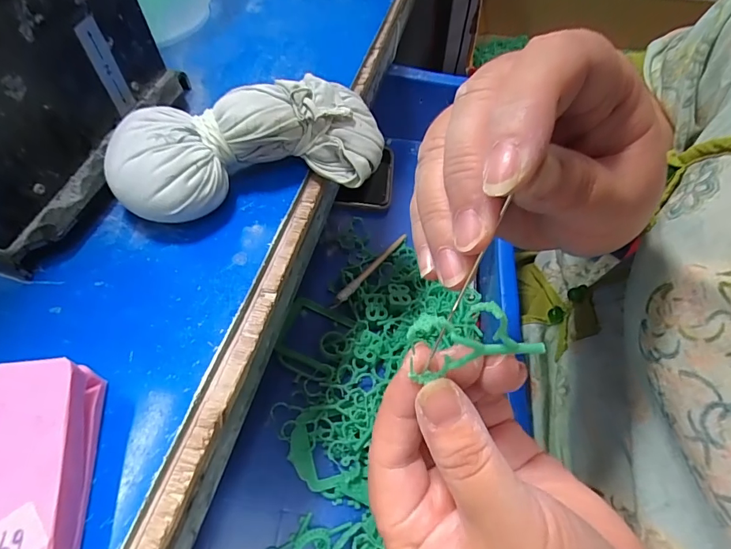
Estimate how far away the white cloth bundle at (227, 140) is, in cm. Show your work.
Endpoints: (105, 178), (376, 122)
Real size: about 14.7 cm
Size in the image = sqrt((376 - 105)^2 + (178 - 122)^2) = 277 px
Focal length: about 440 px
Distance = focal length * real size / size in the image = 440 * 14.7 / 277 = 23.4 cm
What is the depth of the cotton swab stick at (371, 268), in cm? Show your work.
Endpoints: (332, 307), (404, 234)
Real size: about 8.6 cm
Size in the image = sqrt((404 - 332)^2 + (307 - 234)^2) = 103 px
Distance = focal length * real size / size in the image = 440 * 8.6 / 103 = 36.7 cm
